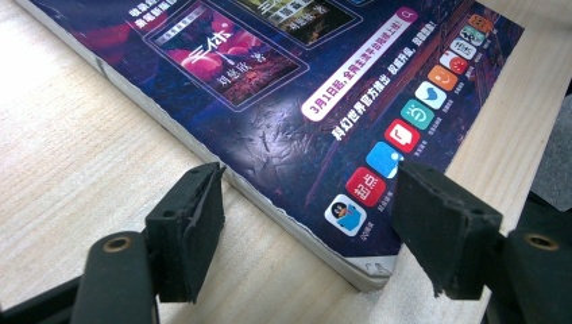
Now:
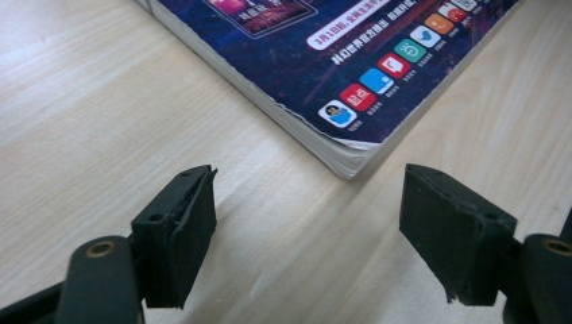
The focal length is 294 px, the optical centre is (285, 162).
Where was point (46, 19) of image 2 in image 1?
out of view
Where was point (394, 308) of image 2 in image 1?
out of view
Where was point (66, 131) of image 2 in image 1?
out of view
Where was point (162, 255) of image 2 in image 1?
on the gripper
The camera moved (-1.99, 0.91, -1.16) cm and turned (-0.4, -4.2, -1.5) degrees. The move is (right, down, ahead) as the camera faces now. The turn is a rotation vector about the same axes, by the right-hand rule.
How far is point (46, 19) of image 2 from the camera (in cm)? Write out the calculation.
Same point in image 1: out of view, so can't triangulate
Estimated depth ≈ 14.8 cm
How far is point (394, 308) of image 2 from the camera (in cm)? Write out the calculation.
Same point in image 1: out of view, so can't triangulate
Estimated depth ≈ 10.3 cm
